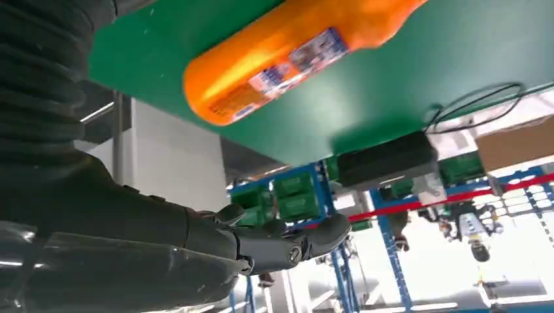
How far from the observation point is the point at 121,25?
0.268 meters

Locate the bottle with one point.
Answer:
(294,55)

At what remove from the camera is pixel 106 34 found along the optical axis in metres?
0.276
